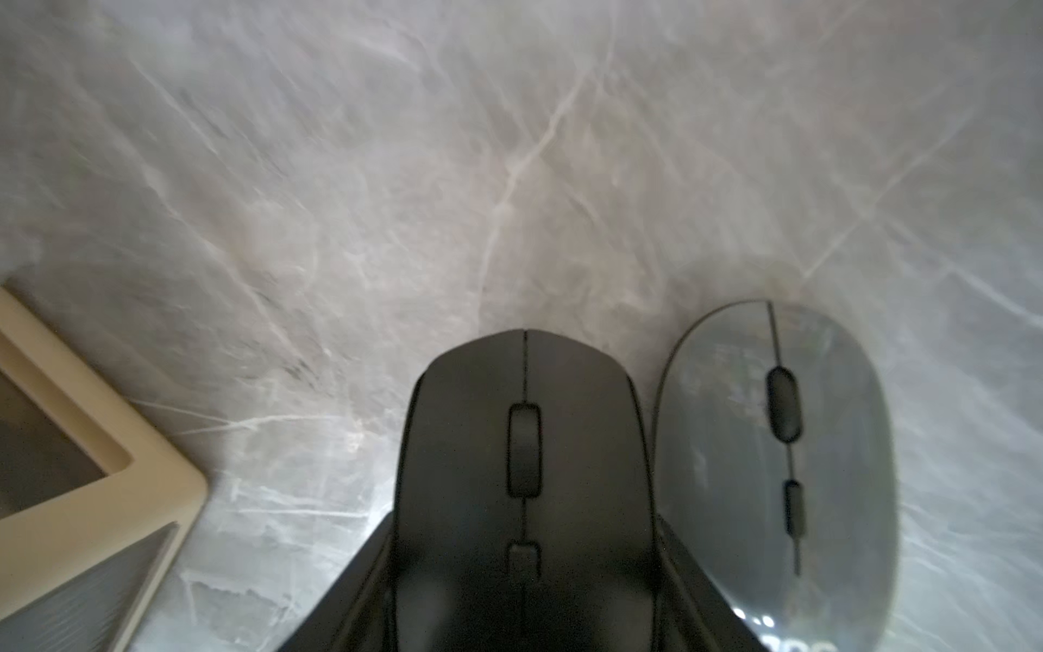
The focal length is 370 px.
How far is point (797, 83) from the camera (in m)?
0.110
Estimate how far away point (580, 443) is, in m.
0.077
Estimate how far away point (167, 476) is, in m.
0.147
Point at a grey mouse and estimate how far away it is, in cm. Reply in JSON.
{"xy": [777, 494], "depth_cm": 9.2}
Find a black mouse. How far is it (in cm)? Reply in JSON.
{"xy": [523, 551], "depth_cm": 7.1}
